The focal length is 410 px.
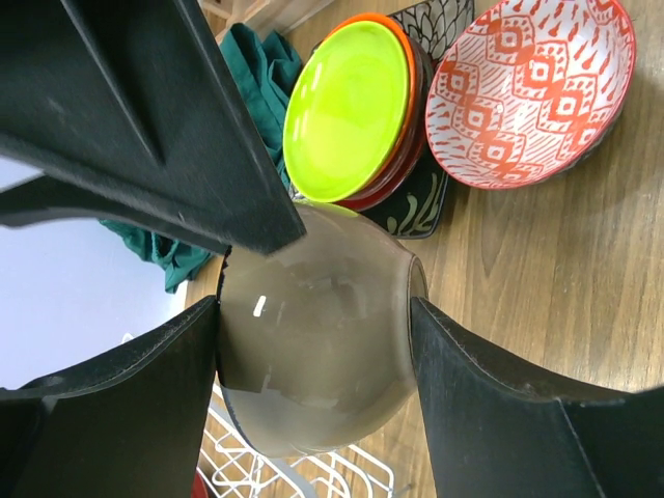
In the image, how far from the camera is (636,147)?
231 mm

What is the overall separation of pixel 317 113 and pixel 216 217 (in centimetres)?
30.8

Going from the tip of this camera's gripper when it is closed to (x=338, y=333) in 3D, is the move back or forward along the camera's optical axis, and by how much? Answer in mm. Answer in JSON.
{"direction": "back", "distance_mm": 19}

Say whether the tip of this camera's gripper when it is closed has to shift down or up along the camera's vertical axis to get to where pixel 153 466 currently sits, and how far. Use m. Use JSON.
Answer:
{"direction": "down", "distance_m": 0.029}

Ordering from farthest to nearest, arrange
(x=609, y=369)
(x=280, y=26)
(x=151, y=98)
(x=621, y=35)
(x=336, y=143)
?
(x=280, y=26)
(x=336, y=143)
(x=609, y=369)
(x=621, y=35)
(x=151, y=98)

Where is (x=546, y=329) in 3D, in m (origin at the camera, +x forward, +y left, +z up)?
(0.258, -0.135, -0.048)

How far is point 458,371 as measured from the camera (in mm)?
91

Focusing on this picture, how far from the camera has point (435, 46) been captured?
32.8 cm

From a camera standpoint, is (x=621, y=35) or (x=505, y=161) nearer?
(x=621, y=35)

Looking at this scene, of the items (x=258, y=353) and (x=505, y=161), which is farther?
(x=505, y=161)

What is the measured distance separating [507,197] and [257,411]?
231 mm

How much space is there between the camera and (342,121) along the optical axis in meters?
0.353

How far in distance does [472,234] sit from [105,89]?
10.38 inches

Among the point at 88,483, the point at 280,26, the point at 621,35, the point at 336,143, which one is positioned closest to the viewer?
the point at 88,483

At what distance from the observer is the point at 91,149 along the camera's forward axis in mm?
88

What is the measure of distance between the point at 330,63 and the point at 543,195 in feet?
0.708

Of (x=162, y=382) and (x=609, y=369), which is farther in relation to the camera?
(x=609, y=369)

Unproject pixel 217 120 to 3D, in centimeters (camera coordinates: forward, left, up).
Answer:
(9.3, 2.7, 3.1)

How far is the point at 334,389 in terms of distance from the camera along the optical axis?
0.425 ft

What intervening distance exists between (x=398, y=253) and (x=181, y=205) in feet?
0.280

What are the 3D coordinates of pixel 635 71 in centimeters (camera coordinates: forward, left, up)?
(23.5, -17.6, 10.7)

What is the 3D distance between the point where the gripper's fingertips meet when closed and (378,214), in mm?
213

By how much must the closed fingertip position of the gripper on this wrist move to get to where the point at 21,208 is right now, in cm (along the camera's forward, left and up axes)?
(1.0, 11.8, 3.7)

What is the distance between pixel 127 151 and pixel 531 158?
247mm

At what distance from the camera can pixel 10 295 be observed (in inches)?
22.00

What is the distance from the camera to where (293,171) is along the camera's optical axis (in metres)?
0.382

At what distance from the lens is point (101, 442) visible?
7.0 centimetres
